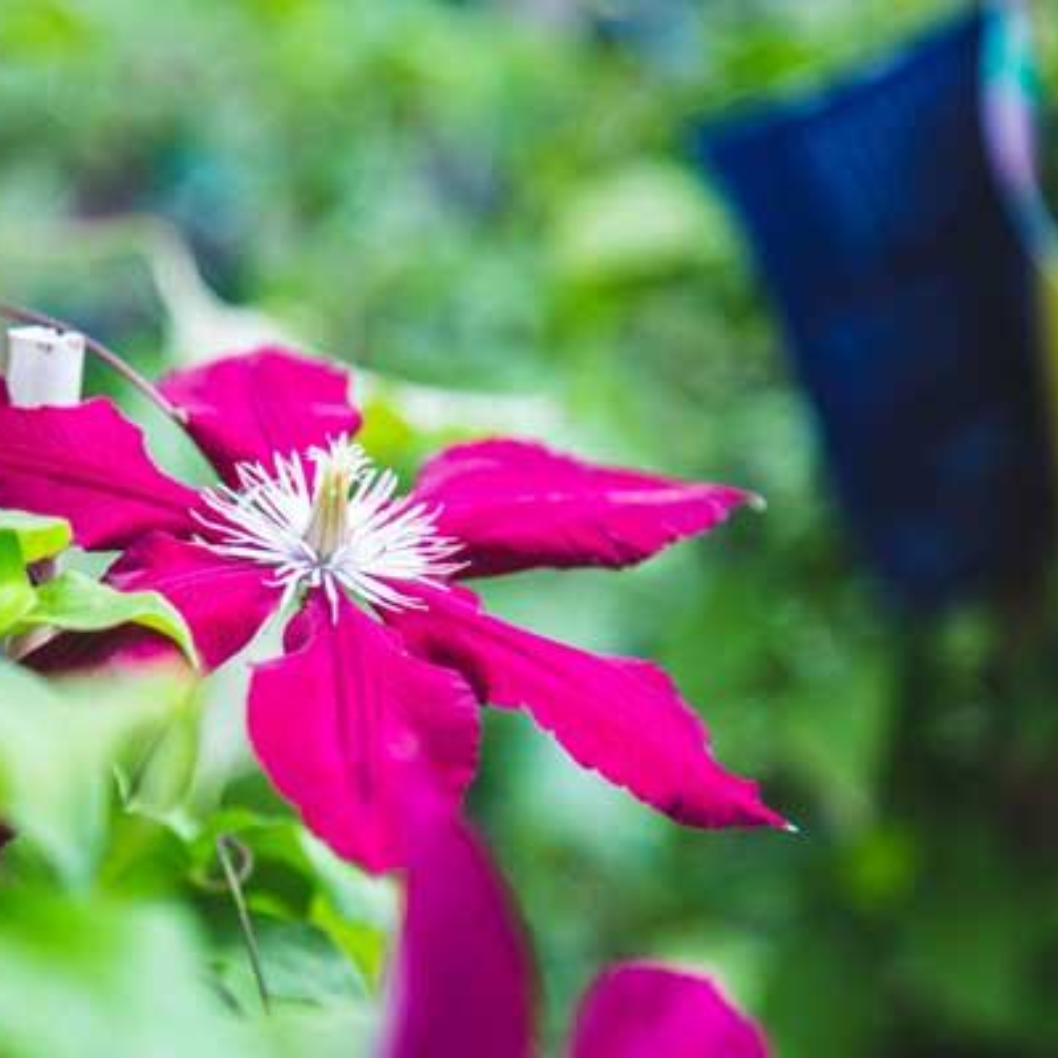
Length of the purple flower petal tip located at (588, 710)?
About 5.7 cm
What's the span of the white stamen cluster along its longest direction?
About 3.7 cm
